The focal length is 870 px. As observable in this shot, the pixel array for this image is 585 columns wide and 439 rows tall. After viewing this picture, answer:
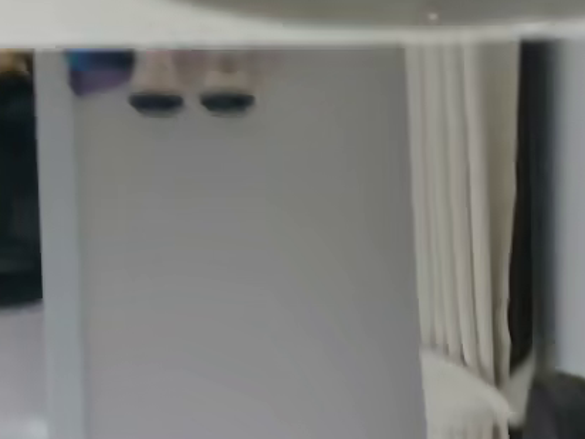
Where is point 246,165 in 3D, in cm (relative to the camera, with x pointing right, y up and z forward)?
(-7.5, 8.8, 141.8)

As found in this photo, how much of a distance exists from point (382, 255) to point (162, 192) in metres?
0.376

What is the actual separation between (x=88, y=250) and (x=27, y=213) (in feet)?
6.053

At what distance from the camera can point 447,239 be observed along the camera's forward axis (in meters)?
1.247

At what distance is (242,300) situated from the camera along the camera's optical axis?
1.435 metres

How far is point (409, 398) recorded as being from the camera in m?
1.425

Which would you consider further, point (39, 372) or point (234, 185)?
point (39, 372)

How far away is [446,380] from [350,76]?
0.501m

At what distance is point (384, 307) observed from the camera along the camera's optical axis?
4.651 feet

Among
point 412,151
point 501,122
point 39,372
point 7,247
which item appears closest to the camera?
point 501,122

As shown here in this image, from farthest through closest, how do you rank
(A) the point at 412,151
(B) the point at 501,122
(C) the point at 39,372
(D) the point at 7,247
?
(C) the point at 39,372, (D) the point at 7,247, (A) the point at 412,151, (B) the point at 501,122

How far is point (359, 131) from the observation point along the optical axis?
55.13 inches

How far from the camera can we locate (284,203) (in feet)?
4.654

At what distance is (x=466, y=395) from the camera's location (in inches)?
47.28

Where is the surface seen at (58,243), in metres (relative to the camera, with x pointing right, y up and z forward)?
(-0.389, -0.040, 1.450)

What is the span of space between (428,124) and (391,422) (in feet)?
1.642

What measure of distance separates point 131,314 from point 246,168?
1.026ft

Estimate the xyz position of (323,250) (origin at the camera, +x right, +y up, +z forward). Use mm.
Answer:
(50, -51, 1419)

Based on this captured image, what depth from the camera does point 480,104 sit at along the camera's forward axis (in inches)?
45.67

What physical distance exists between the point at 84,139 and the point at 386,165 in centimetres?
49.7

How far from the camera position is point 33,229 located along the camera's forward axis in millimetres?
3185

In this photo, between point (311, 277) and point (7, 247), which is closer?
point (311, 277)

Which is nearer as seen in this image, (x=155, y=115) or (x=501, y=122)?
(x=501, y=122)
